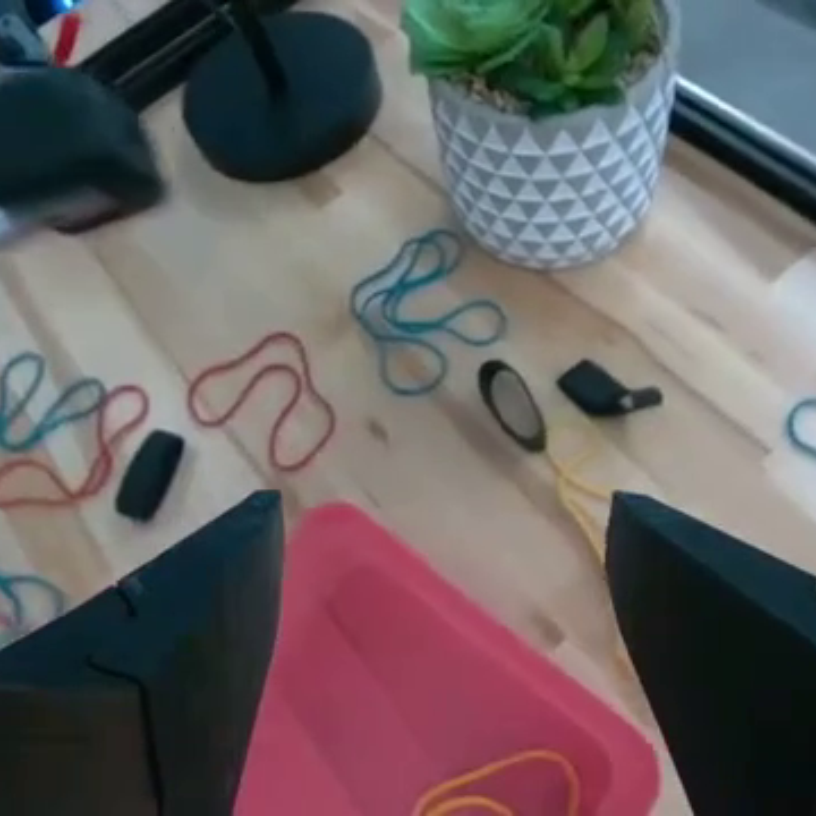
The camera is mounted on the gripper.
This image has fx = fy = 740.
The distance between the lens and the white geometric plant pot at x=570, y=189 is 38.8 centimetres.
